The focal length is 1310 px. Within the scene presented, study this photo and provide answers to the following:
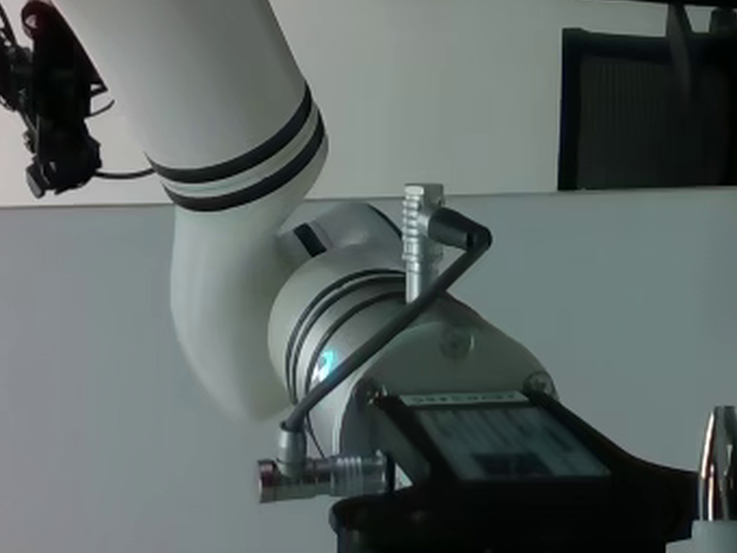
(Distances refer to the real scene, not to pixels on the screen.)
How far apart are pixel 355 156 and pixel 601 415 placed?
70.73 inches

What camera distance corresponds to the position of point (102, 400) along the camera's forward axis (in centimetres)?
76.4

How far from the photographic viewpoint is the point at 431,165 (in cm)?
249.7

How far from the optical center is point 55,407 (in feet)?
2.515

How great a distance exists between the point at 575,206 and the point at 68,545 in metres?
0.352

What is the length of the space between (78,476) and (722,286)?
0.384 meters

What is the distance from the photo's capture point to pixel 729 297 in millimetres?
732

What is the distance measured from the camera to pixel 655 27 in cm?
240.2

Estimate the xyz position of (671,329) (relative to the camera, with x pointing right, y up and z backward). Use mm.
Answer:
(171, -30, -735)

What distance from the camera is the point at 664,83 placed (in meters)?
2.064

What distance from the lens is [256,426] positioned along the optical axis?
758 mm

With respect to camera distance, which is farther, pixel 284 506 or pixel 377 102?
pixel 377 102

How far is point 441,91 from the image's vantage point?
8.137ft

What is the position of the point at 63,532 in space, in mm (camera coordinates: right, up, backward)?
(-176, -149, -773)

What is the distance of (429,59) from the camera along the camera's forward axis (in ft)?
8.128

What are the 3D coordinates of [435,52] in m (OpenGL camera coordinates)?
(0.126, 0.420, -2.476)

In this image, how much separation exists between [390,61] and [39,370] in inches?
70.65

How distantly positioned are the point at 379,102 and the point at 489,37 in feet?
0.783

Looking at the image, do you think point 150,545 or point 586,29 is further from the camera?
point 586,29

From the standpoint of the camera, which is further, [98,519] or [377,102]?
[377,102]

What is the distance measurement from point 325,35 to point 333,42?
0.020 m
